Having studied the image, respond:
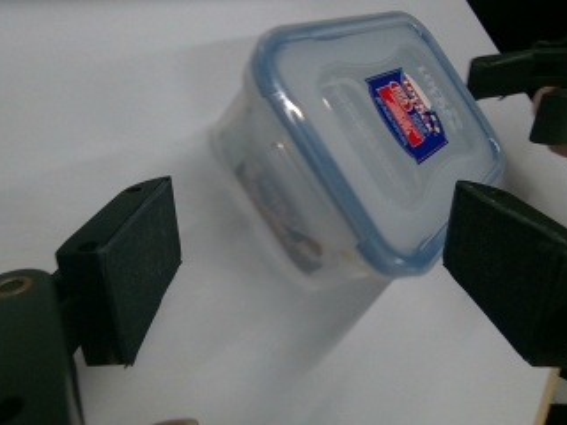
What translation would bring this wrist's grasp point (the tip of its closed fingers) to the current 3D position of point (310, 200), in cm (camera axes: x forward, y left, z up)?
(1.9, -0.3, -0.1)

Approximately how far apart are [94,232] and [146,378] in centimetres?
5.9

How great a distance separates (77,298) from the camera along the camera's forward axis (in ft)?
0.232

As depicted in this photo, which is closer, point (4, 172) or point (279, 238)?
point (4, 172)

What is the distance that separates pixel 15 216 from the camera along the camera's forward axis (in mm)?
110

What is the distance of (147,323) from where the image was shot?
0.088 m

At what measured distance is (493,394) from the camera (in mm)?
198

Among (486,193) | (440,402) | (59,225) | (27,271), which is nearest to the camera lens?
(27,271)

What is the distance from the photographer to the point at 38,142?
0.121 meters

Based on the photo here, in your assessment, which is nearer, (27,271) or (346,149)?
(27,271)

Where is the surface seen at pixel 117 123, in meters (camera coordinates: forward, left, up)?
(0.138, 0.059, 0.032)

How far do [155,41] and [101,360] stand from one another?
0.133m

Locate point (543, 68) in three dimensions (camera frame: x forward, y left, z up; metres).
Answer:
(0.226, -0.155, 0.086)

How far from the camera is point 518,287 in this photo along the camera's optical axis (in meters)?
0.081

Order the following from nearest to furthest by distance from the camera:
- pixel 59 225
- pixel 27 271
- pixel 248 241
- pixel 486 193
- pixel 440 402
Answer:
1. pixel 27 271
2. pixel 486 193
3. pixel 59 225
4. pixel 248 241
5. pixel 440 402

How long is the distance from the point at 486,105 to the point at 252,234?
281mm

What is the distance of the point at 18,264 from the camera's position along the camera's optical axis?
0.348 feet

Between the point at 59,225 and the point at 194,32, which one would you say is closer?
the point at 59,225

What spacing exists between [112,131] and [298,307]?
94mm

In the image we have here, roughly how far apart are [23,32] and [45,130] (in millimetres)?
38

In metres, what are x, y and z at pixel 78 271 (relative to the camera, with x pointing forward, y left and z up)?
(0.069, 0.037, -0.011)

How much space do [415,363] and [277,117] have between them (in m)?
0.129

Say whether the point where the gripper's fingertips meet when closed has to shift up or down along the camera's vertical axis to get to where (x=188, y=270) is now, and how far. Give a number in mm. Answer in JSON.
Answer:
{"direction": "down", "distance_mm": 24}

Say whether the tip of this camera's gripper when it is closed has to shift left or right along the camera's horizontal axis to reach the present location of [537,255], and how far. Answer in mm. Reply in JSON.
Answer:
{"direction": "right", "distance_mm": 45}

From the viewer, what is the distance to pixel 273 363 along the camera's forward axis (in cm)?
13.6

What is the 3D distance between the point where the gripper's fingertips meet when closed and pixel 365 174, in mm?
29

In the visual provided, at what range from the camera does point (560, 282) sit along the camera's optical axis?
2.82 inches
